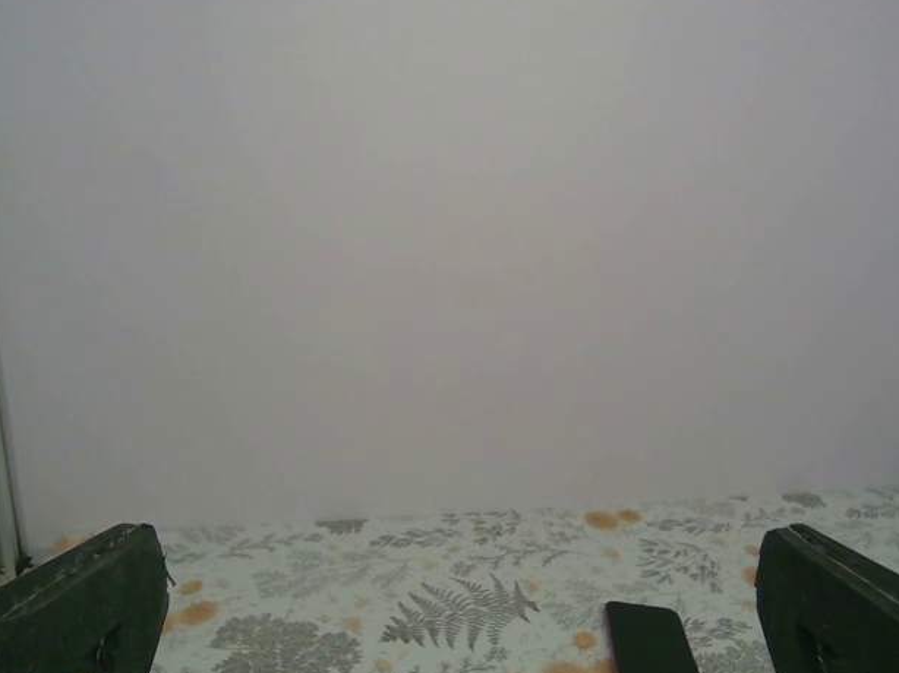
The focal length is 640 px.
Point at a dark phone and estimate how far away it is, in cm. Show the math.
Position in the image: (652, 654)
Opposite edges: (611, 642), (687, 642)
Apparent size = 687 − 611 = 76 px
Real size ≈ 6.9 cm
Depth = focal length × real size / apparent size = 640 × 6.9 / 76 = 58.1 cm
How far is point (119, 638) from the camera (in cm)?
8.4
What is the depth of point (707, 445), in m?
0.802
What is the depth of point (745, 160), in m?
0.693
